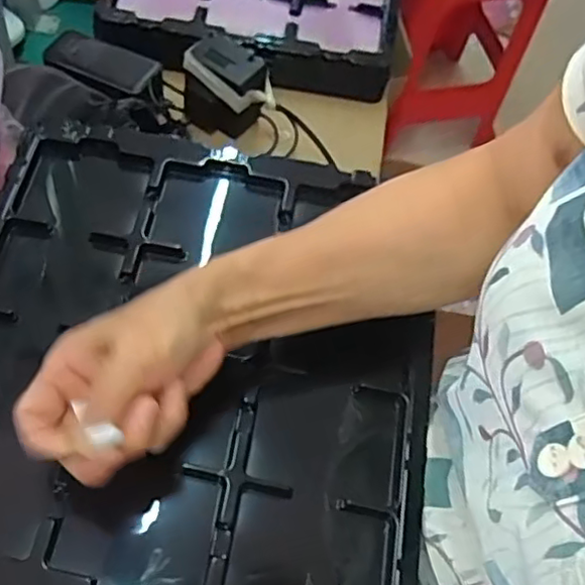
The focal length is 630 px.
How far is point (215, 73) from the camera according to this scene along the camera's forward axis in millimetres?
677

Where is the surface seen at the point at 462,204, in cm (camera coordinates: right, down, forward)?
(9.2, -4.6, 40.1)

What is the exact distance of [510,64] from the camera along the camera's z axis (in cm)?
167.8

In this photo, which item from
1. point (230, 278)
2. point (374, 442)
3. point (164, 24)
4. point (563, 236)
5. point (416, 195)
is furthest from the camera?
point (164, 24)

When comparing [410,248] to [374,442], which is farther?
[374,442]

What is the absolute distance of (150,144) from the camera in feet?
1.684

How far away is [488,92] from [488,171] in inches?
54.19

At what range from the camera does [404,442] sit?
0.417 metres

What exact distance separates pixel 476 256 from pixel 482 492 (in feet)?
0.477

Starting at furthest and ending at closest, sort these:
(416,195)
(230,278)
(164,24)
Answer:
(164,24) > (416,195) > (230,278)

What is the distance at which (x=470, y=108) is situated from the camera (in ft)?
5.646

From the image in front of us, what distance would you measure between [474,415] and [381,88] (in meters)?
0.527

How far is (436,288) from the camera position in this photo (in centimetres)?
41.1

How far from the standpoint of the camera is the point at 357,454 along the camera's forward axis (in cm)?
53.7

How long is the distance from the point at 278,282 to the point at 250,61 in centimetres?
37.4

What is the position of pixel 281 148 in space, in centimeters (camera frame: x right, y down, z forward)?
(-2.0, -15.1, 73.3)

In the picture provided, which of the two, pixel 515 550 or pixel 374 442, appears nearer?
pixel 515 550

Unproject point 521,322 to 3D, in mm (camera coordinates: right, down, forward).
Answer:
(88, 15, 278)

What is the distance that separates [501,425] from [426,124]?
1573mm

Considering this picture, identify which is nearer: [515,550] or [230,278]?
[515,550]

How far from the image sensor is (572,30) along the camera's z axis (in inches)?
99.32

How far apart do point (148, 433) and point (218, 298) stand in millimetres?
90

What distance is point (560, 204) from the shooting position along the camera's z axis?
291 millimetres
